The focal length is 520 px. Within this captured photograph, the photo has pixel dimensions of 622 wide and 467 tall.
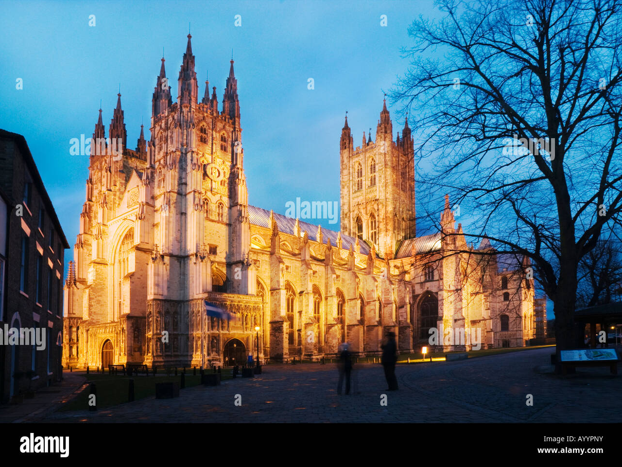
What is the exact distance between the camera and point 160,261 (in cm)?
4361

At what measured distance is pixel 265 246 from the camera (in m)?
55.0

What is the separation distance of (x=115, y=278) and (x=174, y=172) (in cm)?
1283

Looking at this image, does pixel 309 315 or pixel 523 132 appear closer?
pixel 523 132

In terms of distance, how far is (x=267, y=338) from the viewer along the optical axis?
49253 millimetres

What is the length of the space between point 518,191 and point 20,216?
52.1 ft

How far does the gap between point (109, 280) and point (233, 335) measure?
52.5 feet

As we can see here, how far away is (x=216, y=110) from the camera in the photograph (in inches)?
2120

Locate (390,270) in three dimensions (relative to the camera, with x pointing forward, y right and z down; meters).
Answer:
(72.43, 11.10, 5.10)

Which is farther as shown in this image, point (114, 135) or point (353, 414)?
point (114, 135)

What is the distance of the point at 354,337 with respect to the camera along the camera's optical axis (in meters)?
59.6

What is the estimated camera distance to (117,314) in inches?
1946

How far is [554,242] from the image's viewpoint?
1984cm

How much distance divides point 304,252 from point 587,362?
1586 inches

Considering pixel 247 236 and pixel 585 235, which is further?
pixel 247 236

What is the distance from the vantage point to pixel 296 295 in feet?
181

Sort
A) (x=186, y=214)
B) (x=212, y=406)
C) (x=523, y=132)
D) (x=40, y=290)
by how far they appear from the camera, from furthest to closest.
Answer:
1. (x=186, y=214)
2. (x=40, y=290)
3. (x=523, y=132)
4. (x=212, y=406)

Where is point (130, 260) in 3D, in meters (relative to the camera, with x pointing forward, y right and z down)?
(47.23, -16.30, 2.44)

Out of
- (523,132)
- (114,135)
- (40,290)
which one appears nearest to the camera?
(523,132)

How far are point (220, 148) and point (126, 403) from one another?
133ft

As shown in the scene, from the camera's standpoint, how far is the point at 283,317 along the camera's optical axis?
4878 centimetres

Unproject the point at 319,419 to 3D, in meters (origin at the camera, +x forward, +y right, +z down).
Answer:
(9.95, 0.17, 3.55)

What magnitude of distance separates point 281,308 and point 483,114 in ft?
116
